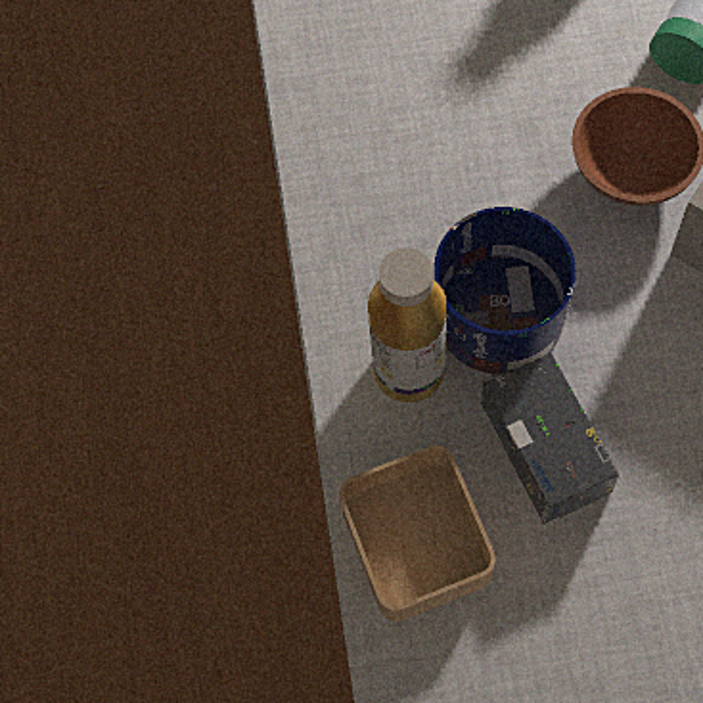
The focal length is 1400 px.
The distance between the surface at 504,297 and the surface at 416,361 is 4 inches.
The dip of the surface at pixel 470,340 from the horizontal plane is 89 degrees.
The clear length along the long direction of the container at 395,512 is 3 inches.
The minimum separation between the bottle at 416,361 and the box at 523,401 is 1 inch.
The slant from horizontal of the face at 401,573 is 0 degrees.
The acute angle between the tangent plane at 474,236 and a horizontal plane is 89 degrees.
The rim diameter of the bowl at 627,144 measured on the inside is 3 inches.
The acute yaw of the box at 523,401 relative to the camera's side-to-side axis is 66 degrees.
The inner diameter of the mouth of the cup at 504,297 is 3 inches.
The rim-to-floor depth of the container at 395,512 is 1 inch.
